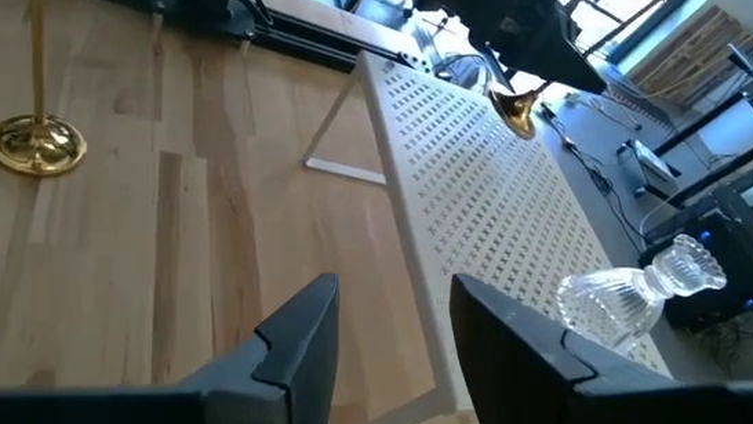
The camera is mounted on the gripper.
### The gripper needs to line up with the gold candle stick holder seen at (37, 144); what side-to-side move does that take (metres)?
0.280m left, more or less.

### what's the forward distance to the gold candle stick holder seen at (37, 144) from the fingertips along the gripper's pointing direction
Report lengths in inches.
It's 10.6in.

